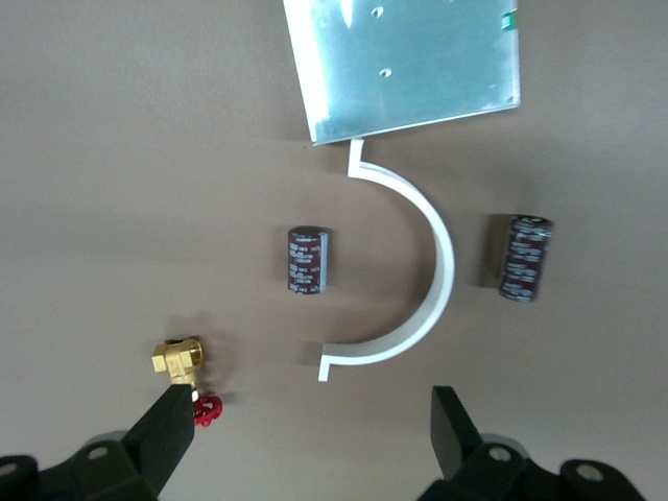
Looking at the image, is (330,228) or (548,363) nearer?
(330,228)

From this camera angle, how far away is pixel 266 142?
294mm

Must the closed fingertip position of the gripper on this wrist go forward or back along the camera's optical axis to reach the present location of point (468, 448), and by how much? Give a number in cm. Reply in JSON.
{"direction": "back", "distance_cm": 5.1}

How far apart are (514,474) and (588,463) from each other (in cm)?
1.9

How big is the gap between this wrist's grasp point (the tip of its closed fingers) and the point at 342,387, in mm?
213

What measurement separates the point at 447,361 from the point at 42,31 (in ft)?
1.292

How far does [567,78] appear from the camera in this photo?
0.909ft

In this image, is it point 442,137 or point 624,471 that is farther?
point 624,471

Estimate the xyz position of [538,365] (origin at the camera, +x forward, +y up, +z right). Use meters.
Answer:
(0.359, -0.099, 0.179)

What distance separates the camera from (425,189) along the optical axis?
306 millimetres

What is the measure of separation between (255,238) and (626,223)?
29.1 cm

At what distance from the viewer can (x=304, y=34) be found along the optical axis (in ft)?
0.773

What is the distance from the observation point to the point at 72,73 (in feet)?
0.916

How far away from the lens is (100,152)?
0.298 m

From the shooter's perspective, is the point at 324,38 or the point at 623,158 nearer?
the point at 324,38

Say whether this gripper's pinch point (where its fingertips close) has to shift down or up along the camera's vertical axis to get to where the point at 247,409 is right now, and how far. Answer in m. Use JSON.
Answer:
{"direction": "down", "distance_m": 0.083}

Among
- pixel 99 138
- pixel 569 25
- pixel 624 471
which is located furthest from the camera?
pixel 624 471

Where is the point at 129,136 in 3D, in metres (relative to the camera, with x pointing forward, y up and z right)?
(0.293, 0.087, -0.151)

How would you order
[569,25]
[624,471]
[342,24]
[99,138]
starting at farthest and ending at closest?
[624,471], [99,138], [569,25], [342,24]

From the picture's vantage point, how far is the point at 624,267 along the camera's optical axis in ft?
1.068

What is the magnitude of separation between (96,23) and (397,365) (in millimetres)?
344

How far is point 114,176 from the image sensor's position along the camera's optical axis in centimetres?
30.4

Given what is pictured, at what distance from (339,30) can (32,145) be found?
0.240 metres

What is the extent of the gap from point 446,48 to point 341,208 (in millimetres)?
129

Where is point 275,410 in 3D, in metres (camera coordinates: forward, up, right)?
(0.379, -0.146, -0.058)

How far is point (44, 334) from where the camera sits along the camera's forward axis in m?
0.352

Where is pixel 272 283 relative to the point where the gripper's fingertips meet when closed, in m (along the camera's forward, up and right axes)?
(0.170, 0.039, -0.043)
